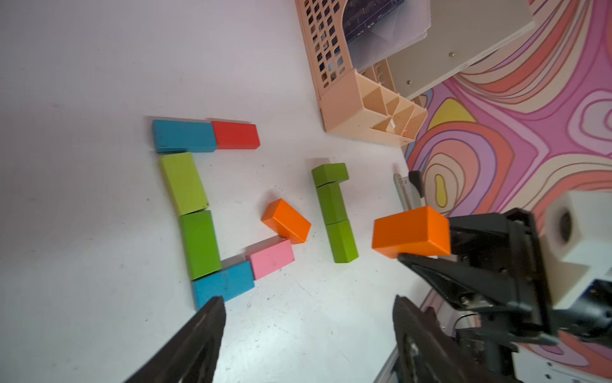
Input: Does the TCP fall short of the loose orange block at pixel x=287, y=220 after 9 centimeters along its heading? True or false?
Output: True.
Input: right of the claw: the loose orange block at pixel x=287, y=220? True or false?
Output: False.
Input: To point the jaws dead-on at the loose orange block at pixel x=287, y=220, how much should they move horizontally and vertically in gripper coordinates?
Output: Left: 2.6 centimeters, down: 7.2 centimeters.
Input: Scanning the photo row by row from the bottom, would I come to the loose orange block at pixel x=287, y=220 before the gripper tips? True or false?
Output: False.
